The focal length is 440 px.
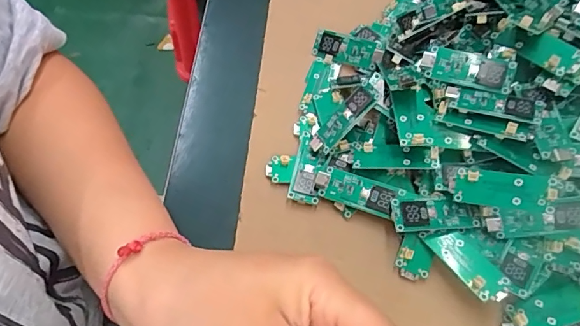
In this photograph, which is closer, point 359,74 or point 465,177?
point 465,177

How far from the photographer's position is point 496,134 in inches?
9.56

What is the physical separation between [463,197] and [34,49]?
0.260 meters

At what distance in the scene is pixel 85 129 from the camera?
0.856ft

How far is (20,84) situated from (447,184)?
25.0 cm

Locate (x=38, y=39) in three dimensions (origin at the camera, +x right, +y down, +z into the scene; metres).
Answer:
(-0.150, -0.073, 0.264)

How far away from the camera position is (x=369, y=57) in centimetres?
30.3

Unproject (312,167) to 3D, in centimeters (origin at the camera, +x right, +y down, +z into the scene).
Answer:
(1.4, 0.3, 27.1)

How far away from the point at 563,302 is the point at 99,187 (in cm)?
24.6

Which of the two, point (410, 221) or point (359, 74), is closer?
point (410, 221)

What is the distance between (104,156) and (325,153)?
0.417 feet

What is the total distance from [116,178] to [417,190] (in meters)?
0.170

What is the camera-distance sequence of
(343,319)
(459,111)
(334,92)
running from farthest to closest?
(334,92) > (459,111) > (343,319)

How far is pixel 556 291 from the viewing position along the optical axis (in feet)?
0.783

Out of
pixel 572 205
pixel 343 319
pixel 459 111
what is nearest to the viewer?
pixel 343 319

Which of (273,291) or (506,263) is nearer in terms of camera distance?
(273,291)

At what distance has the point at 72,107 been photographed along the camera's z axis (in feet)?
0.894

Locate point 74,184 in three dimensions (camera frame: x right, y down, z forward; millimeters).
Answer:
(-107, 11, 221)

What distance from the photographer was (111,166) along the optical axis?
239 millimetres

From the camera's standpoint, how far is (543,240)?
23.4 cm

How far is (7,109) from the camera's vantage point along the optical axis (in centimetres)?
25.3

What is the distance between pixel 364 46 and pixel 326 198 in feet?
0.367

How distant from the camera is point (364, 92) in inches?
10.36
